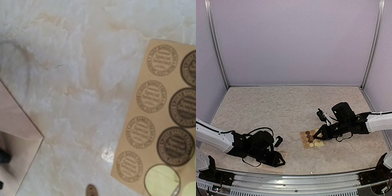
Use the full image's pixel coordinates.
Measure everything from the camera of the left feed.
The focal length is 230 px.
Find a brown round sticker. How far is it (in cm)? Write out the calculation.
Location: (129, 166)
Opposite edges: (129, 151), (129, 182)
Span in the image = 182 - 151 = 31 px
Real span: about 2.5 cm
Depth = focal length * real span / span in the image = 230 * 2.5 / 31 = 18.5 cm
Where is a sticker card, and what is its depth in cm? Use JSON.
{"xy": [178, 112], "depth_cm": 15.5}
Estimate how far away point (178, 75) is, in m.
0.157
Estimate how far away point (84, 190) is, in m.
0.201
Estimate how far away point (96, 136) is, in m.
0.198
